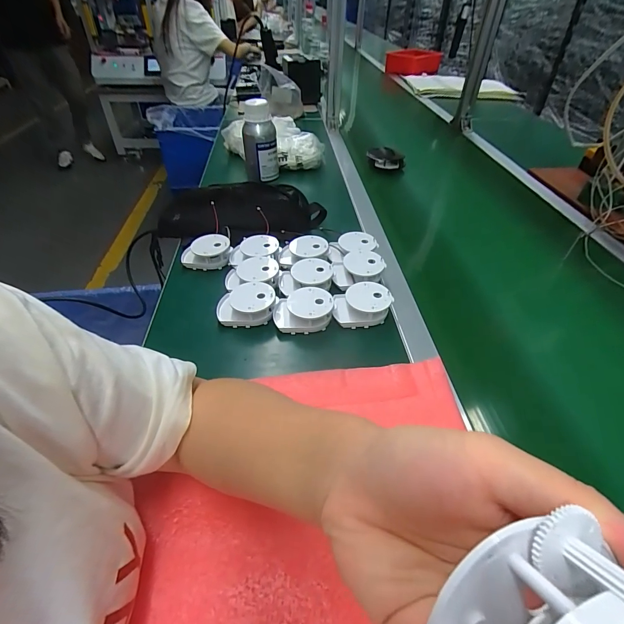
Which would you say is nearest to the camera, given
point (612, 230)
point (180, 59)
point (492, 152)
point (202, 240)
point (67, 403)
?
point (67, 403)

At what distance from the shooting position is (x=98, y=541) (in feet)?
0.702

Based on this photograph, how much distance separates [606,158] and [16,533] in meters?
1.022

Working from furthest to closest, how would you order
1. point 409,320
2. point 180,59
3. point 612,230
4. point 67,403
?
point 180,59 → point 612,230 → point 409,320 → point 67,403

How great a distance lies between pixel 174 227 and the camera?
677 millimetres

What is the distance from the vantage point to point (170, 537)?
0.295m

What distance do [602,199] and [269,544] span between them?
879 millimetres

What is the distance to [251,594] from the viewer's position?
0.878 feet

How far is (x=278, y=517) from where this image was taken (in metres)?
0.303

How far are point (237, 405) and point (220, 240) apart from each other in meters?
0.398

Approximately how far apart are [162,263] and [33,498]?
0.572 m

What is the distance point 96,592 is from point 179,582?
0.086 m

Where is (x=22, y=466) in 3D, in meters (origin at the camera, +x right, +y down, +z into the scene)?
(-0.157, 0.083, 0.190)

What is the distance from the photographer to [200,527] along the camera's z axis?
11.80 inches

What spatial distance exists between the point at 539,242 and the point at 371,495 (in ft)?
3.000

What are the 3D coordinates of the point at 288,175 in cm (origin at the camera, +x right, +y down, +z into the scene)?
(-5.8, -34.3, 88.2)

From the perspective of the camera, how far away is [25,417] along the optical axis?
0.198 metres

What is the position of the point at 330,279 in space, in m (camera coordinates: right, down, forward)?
(0.028, -0.050, 0.536)

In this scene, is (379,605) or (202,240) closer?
(379,605)

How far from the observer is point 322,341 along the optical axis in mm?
486

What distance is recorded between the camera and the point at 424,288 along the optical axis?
42.19 inches

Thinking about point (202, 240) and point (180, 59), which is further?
point (180, 59)

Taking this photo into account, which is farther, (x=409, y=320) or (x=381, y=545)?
(x=409, y=320)
